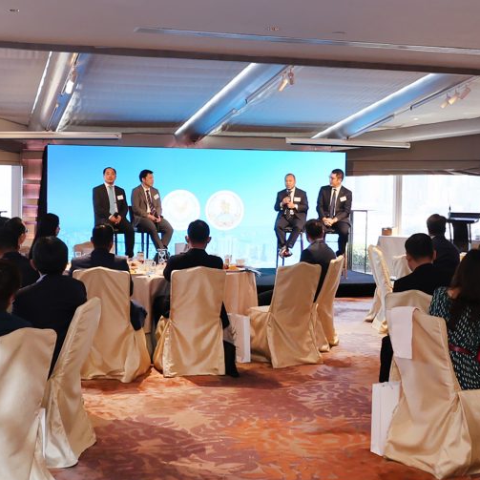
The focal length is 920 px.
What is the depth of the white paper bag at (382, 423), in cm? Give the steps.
Edge pixels: (385, 382), (383, 456)
Real size ≈ 39.3 cm
Size in pixels = √((385 − 383)² + (456 − 382)²) = 74 px
Distance from the camera = focal length × real size / size in pixels = 920 × 39.3 / 74 = 488.6 cm
